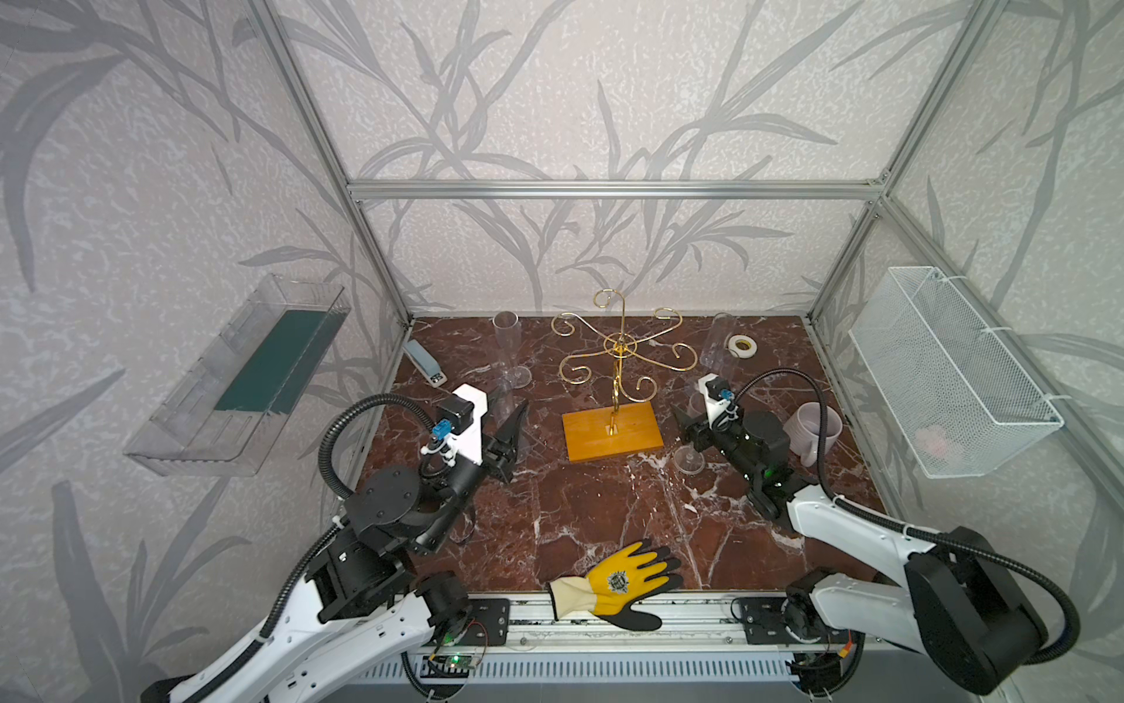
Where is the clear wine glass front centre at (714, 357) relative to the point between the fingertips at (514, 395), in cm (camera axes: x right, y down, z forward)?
38.9, -4.5, 42.3
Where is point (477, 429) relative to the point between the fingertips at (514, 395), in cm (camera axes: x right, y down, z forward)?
-2.1, 2.7, -10.6
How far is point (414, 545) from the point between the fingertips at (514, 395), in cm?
20.8
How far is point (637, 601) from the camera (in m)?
0.778
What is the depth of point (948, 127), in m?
0.825
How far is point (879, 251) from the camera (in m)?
1.019
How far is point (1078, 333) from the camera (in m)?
0.608
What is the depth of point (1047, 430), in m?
0.604
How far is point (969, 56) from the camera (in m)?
0.757
